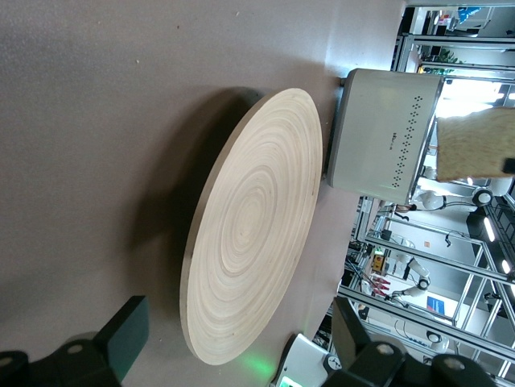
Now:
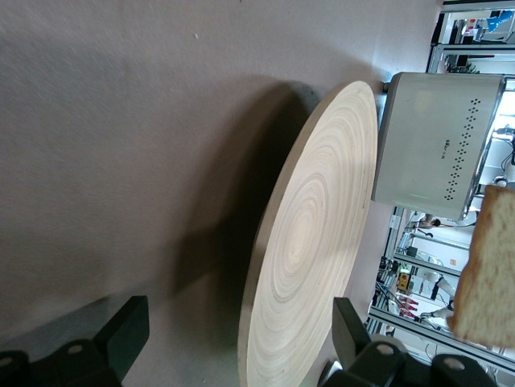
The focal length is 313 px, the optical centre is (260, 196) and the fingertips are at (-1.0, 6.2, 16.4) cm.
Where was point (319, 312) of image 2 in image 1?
[270, 286]
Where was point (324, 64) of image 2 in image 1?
[270, 68]
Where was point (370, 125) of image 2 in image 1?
[313, 122]
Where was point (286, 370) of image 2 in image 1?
[236, 333]
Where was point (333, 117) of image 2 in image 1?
[270, 118]
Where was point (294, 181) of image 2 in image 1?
[235, 174]
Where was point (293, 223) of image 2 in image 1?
[240, 209]
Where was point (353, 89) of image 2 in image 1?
[286, 95]
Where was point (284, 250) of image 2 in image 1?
[231, 232]
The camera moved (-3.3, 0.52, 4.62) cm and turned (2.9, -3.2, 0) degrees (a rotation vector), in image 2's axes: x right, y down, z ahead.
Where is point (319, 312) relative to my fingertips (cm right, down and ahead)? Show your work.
Match in image 1: (270, 286)
Lens distortion: small
With the camera's turn undone = (270, 286) rotated by (-2.9, 3.2, 0) degrees = (288, 304)
Shift in x = 288 - 319 = -31 px
Pixels from centre = 288 - 260 = 28 px
Depth = (focal length * move right - pixels from centre * move ahead) / shift = (313 * (-3.3) - 28 * 4.62) / (-31) = (-1032.9 - 129.36) / (-31) = -1162.26 / (-31) = 37.5 cm
Right of the camera = (x - centre x) * depth / focal length = (319 - 260) * 37.5 / 313 = 7.1 cm
Down from the camera = (y - centre y) * depth / focal length = (312 - 196) * 37.5 / 313 = 13.9 cm
From the fingertips = (right, down, depth) - fingertips = (7.1, 13.9, 37.5) - (-1.0, 6.2, 16.4) = (8.1, 7.7, 21.1) cm
Between the fingers? no
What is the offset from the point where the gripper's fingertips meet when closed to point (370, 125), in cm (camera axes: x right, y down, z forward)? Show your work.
Match in image 1: (313, 122)
Lens distortion: small
With the camera's turn undone = (313, 122) rotated by (-2.9, 3.2, 0) degrees = (331, 138)
Shift in x = 331 - 370 = -39 px
Pixels from centre = 331 - 260 = 71 px
Depth = (focal length * move right - pixels from centre * move ahead) / shift = (313 * (-3.3) - 71 * 4.62) / (-39) = (-1032.9 - 328.02) / (-39) = -1360.92 / (-39) = 34.9 cm
Right of the camera ~ 12.4 cm
Down from the camera ~ -8.0 cm
From the fingertips = (right, down, depth) - fingertips = (12.4, -8.0, 34.9) - (-1.0, 6.2, 16.4) = (13.4, -14.2, 18.5) cm
Between the fingers? no
